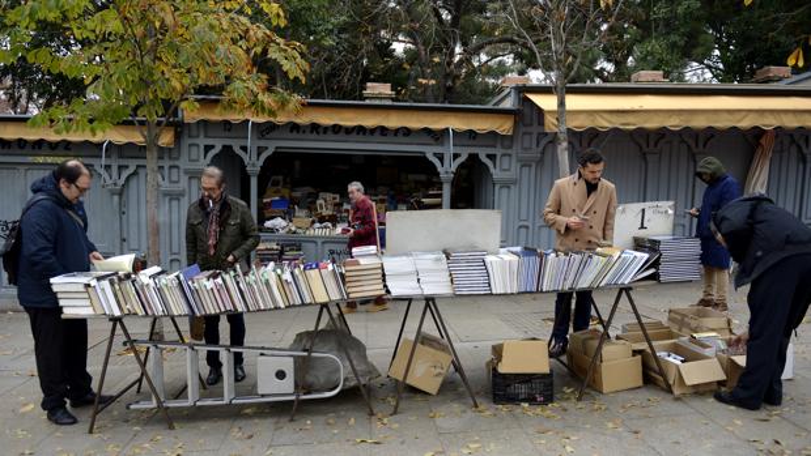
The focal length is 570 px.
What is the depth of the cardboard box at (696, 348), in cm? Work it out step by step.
Edges: (677, 339), (716, 354)
Physical size ≈ 35.6 cm
Size in the image = √((716 − 677)² + (354 − 339)²) = 42 px
Distance from the camera = focal length × physical size / size in the image = 570 × 35.6 / 42 = 483.1 cm
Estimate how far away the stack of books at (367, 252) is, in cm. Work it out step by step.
Edges: (351, 252), (378, 251)
Physical size ≈ 21.9 cm
Size in the image = √((378 − 351)² + (252 − 251)²) = 27 px
Distance from the camera = focal length × physical size / size in the image = 570 × 21.9 / 27 = 462.3 cm
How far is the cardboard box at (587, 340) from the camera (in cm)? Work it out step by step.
Edges: (569, 342), (598, 342)
Physical size ≈ 25.5 cm
Size in the image = 598 − 569 = 29 px
Distance from the camera = focal length × physical size / size in the image = 570 × 25.5 / 29 = 501.2 cm
